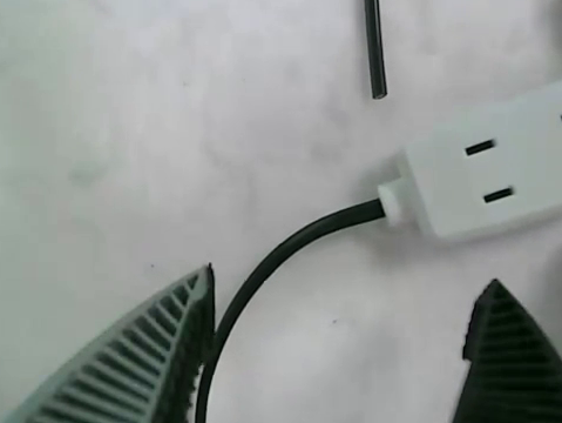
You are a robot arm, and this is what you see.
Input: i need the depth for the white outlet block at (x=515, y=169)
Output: ~12.7 centimeters.
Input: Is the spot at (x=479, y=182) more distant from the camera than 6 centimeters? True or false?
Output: True.
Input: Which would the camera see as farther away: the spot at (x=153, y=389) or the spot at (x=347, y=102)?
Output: The spot at (x=347, y=102).
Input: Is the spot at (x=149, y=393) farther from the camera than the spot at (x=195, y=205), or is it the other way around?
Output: The spot at (x=195, y=205).
